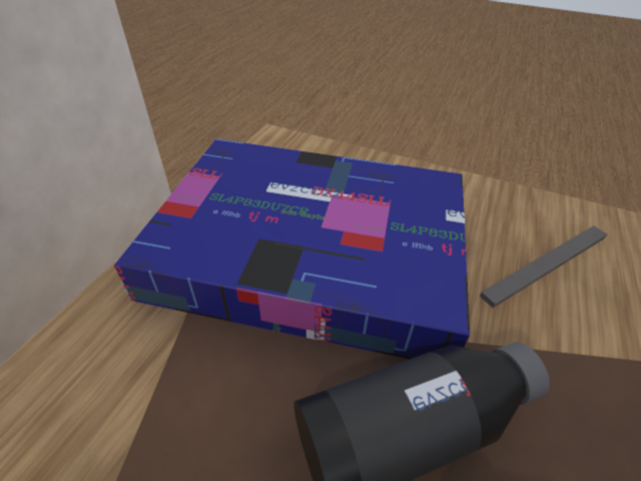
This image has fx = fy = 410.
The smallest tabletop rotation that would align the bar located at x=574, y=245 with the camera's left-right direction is 32°.
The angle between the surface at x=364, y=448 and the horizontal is 29°.
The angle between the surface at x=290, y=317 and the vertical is 0°.
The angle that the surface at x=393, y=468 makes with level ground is 58°.
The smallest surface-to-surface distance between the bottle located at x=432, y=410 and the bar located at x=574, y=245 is 2 inches.
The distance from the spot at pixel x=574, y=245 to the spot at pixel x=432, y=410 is 9 inches.
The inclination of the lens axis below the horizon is 44°.
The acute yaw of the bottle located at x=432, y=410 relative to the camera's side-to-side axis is 21°.
